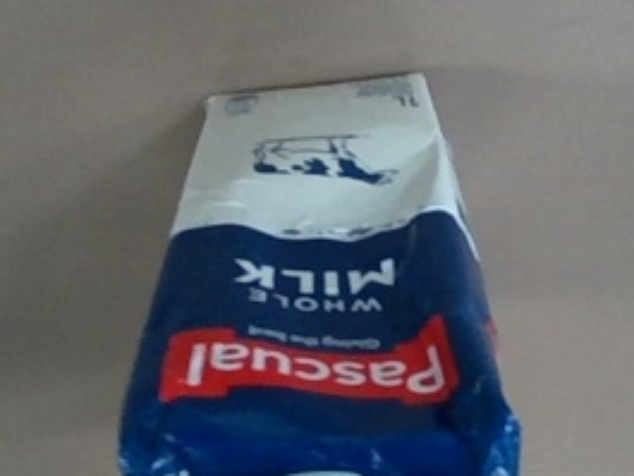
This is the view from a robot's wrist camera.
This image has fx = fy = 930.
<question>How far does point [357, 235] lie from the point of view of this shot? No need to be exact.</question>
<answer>About 216mm.</answer>
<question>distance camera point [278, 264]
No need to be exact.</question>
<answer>That's 205mm.</answer>
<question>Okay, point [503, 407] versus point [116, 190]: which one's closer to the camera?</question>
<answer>point [503, 407]</answer>
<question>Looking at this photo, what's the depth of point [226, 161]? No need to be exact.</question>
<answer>257mm from the camera.</answer>
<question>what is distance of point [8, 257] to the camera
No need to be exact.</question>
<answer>It's about 344mm away.</answer>
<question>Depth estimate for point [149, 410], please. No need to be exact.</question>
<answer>Roughly 161mm.</answer>
